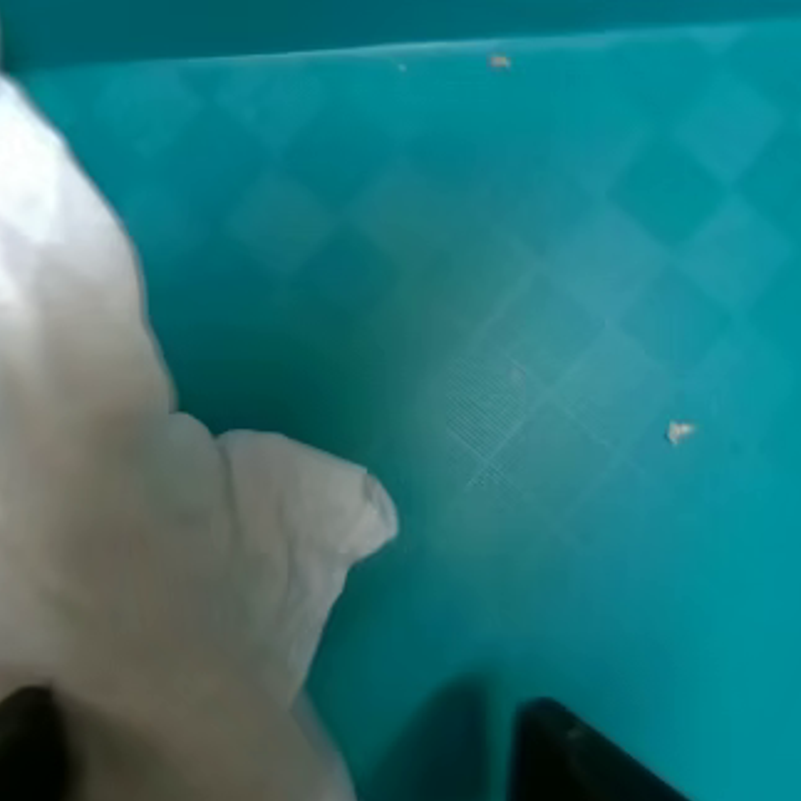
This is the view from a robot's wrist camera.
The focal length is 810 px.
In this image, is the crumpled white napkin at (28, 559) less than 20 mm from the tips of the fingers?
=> no
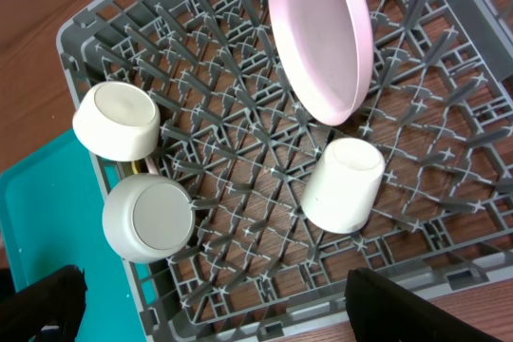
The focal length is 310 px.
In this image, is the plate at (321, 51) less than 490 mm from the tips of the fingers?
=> yes
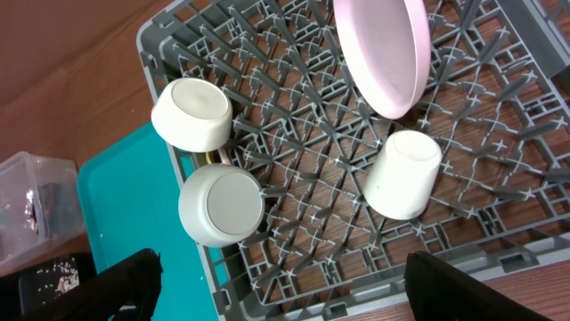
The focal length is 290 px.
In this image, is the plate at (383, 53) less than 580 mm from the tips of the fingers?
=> yes
